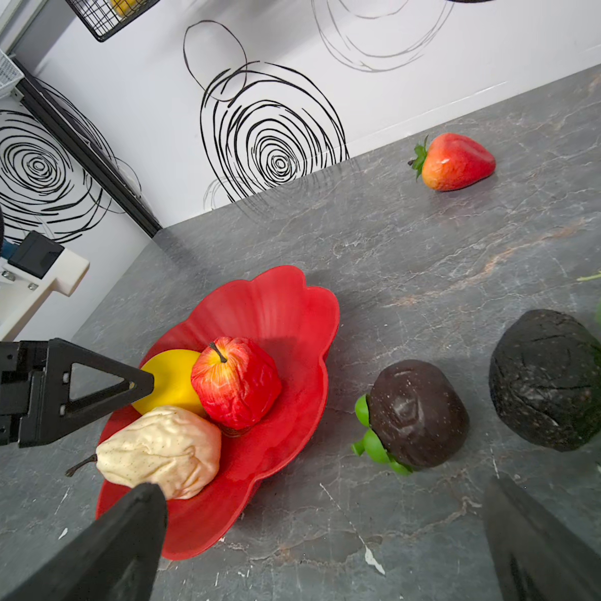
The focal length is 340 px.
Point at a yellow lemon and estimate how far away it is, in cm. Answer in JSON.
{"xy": [169, 366], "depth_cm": 32.3}
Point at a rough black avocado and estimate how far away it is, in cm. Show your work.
Location: (548, 364)
Endpoints: (507, 425), (595, 338)
Span in pixels = sqrt((595 - 507)^2 + (425 - 338)^2) = 124 px
True span: about 6.2 cm
Distance from the camera = focal length * true span / span in pixels = 340 * 6.2 / 124 = 17.0 cm
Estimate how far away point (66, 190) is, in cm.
76.9
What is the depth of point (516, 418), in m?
0.179
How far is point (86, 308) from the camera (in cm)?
77.4
